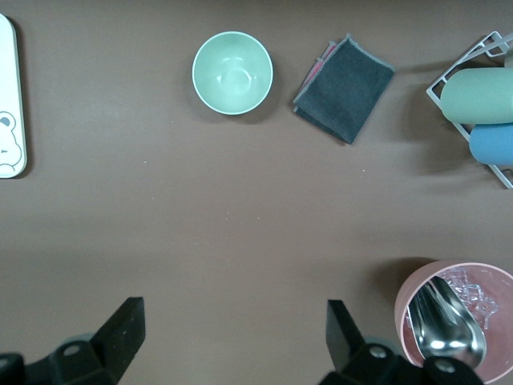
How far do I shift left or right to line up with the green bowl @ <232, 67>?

Around 2.7 centimetres to the left.

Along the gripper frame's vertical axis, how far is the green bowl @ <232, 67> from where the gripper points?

Estimate: 22.2 centimetres up.

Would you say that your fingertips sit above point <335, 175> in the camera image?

No.

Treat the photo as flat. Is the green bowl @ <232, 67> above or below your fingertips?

In the photo, the green bowl @ <232, 67> is above the fingertips.

